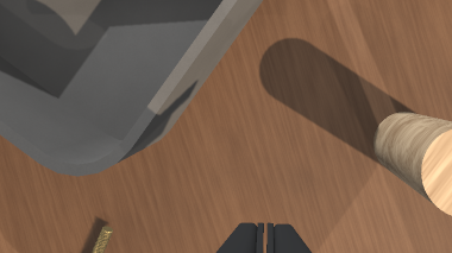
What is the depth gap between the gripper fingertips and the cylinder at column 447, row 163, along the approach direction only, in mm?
That'd be 19 mm.
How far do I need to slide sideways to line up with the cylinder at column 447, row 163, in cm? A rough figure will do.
Around 7 cm to the right.
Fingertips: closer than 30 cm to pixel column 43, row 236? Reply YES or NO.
YES.
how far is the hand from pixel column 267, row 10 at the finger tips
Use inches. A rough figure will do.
Distance is 5 in.
